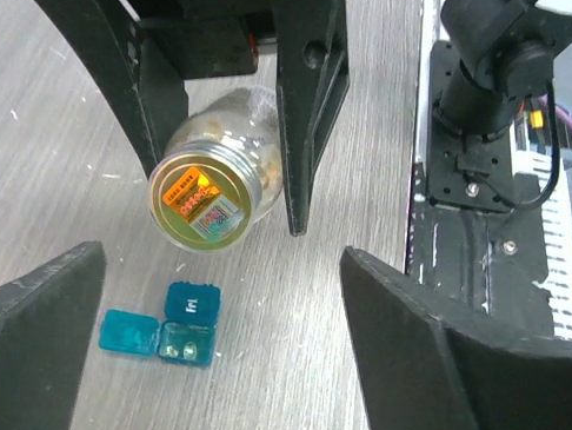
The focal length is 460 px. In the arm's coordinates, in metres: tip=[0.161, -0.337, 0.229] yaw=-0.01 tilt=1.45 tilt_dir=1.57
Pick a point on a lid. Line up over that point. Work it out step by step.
Lid: pixel (201, 202)
Where the gripper would land: (244, 384)
Gap right in the image ≈ -0.006 m
Gap up in the image ≈ 0.019 m
Image right, in the arm's axes = (cos(yaw), sin(yaw)) = (cos(-0.01), sin(-0.01)) = (1.000, -0.010)
Image up, in the arm's axes = (-sin(yaw), cos(yaw)) = (0.010, 1.000)
Move = gap right × image right + gap up × image up = -0.006 × (1.000, -0.010) + 0.019 × (0.010, 1.000) = (-0.006, 0.019) m
Goal = tip + move = (0.161, -0.337) + (-0.006, 0.019) = (0.155, -0.318) m
Distance to move = √((-0.006)² + 0.019²) = 0.01992 m
Lined up before the move (within 0.02 m)? 0.01992 < 0.02, so yes
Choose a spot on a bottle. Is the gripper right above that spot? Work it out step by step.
Bottle: pixel (215, 184)
Where the gripper would land: (244, 384)
Gap right in the image ≈ -0.001 m
Gap up in the image ≈ 0.022 m
Image right, in the arm's axes = (cos(yaw), sin(yaw)) = (cos(-0.01), sin(-0.01)) = (1.000, -0.010)
Image up, in the arm's axes = (-sin(yaw), cos(yaw)) = (0.010, 1.000)
Move = gap right × image right + gap up × image up = -0.001 × (1.000, -0.010) + 0.022 × (0.010, 1.000) = (-0.001, 0.022) m
Goal = tip + move = (0.161, -0.337) + (-0.001, 0.022) = (0.160, -0.315) m
Distance to move = √((-0.001)² + 0.022²) = 0.022 m
Lined up (within 0.02 m)? 0.022 ≥ 0.02, so no
